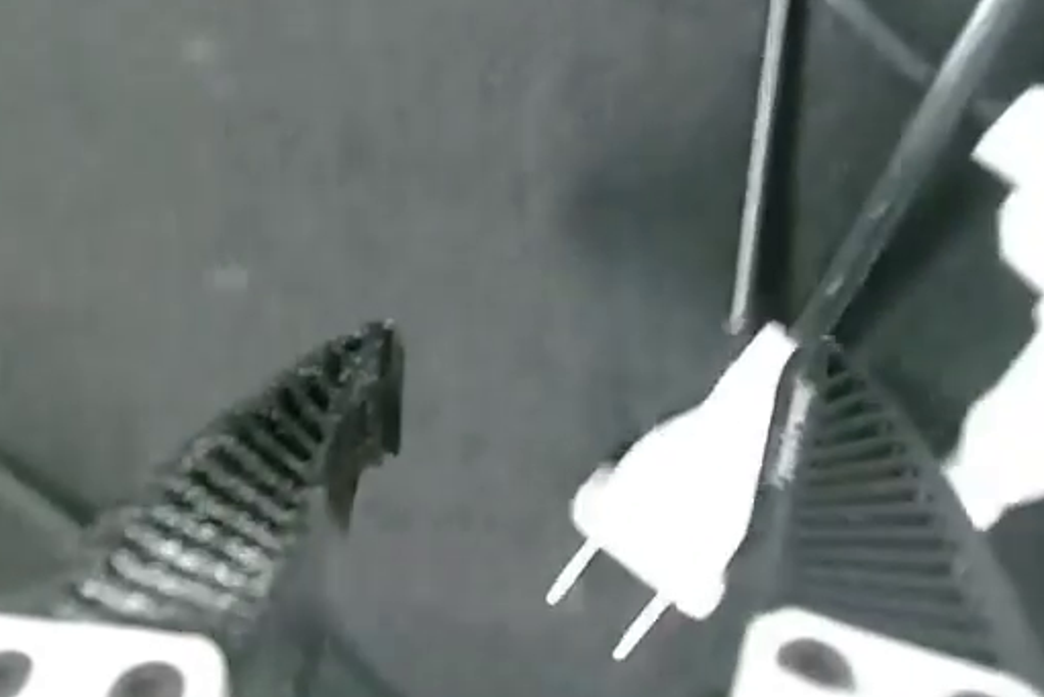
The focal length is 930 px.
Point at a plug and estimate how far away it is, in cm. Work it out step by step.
Position in the image: (691, 493)
Opposite edges: (618, 462), (750, 511)
Apparent size = √((750 - 618)² + (511 - 462)²) = 141 px
Actual size ≈ 2.0 cm
Depth = focal length × actual size / apparent size = 930 × 2.0 / 141 = 13.2 cm
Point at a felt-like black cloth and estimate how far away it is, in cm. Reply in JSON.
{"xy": [233, 54], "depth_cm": 16.6}
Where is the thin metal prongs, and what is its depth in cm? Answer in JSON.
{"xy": [644, 628], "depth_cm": 15.1}
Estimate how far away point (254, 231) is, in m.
0.17
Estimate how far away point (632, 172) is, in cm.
14.2
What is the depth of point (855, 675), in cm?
7.3
